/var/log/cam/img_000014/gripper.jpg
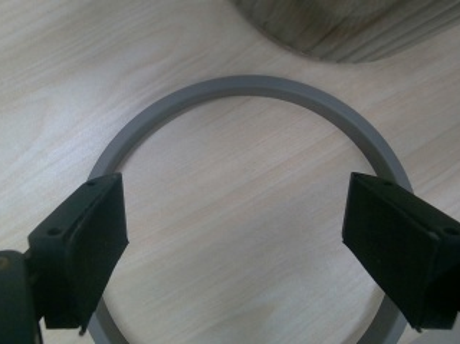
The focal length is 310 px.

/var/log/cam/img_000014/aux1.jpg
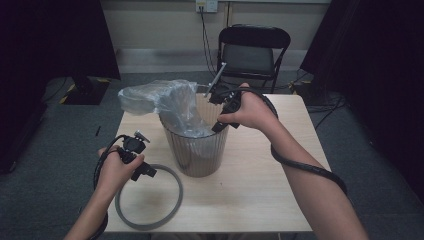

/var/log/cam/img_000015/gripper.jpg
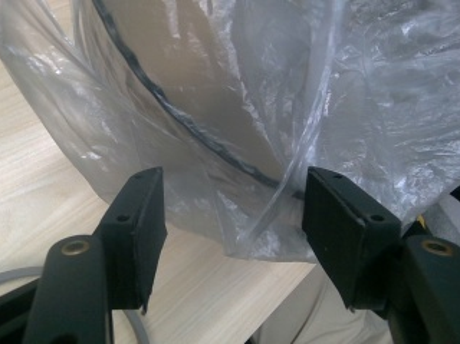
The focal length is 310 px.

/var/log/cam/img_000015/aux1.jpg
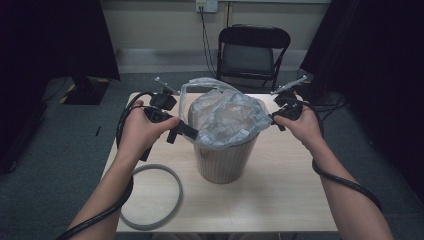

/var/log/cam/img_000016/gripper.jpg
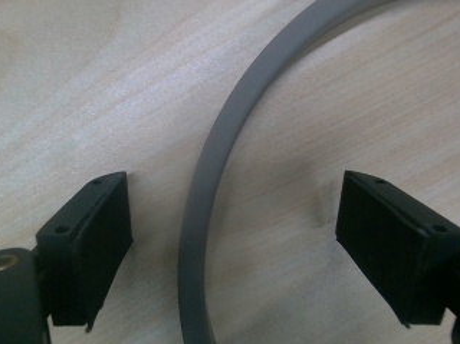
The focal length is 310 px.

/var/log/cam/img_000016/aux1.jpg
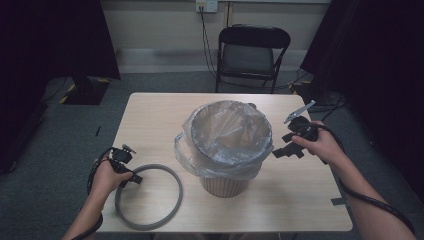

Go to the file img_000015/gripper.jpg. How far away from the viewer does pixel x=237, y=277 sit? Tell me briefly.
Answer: Somewhere near 0.363 m.
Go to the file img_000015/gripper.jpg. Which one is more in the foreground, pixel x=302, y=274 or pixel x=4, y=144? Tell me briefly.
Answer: Going with pixel x=4, y=144.
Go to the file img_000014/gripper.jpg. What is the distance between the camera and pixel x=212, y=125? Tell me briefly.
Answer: 0.197 m, roughly.
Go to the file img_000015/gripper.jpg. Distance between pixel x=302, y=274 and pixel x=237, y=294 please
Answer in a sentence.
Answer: They're about 0.095 m apart.
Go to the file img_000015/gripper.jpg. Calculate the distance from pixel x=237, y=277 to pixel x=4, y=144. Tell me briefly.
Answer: About 0.284 m, straight-line.
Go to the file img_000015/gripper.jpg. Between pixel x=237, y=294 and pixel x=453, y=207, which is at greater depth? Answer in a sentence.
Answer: My answer is pixel x=453, y=207.
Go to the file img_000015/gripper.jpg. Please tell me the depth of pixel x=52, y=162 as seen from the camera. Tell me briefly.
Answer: Looks like 0.300 m.
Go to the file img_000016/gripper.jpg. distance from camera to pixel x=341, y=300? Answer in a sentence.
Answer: It's roughly 0.116 m from the lens.
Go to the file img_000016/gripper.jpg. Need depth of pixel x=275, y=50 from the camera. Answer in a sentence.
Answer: The depth is 0.097 m.
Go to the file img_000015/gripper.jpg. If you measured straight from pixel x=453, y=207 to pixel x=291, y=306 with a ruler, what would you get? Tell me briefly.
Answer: ~1.379 m
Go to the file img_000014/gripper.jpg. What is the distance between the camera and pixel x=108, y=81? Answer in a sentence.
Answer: I'd estimate 0.187 m.
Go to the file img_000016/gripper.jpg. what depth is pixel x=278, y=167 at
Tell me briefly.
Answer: Estimated at 0.110 m.
